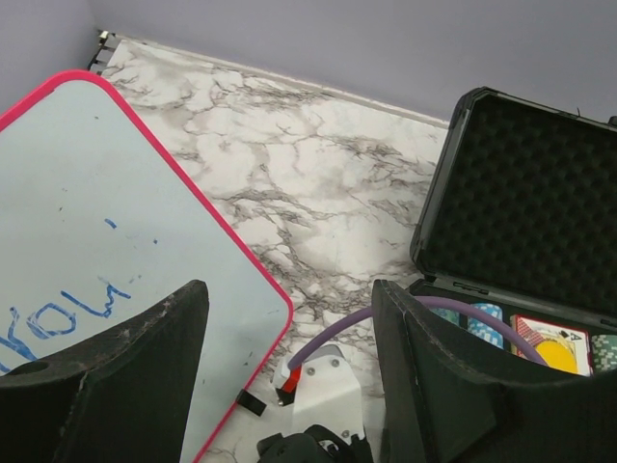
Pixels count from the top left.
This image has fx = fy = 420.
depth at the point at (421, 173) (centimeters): 60.2
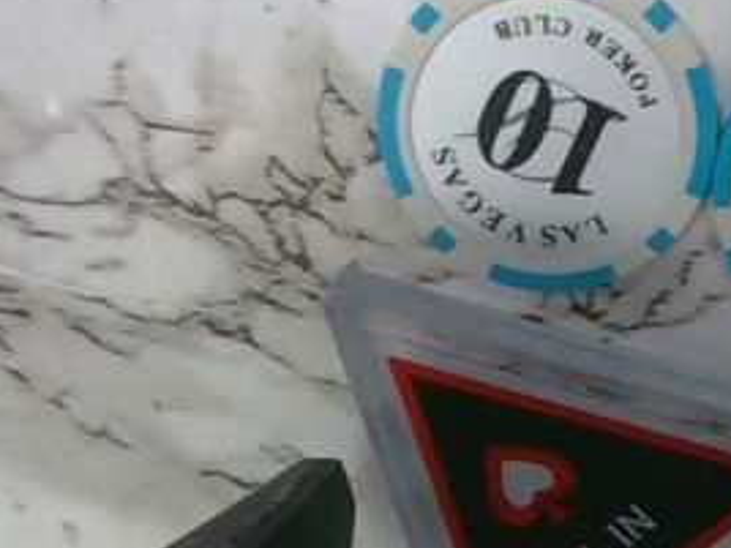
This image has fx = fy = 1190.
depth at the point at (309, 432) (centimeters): 16.5
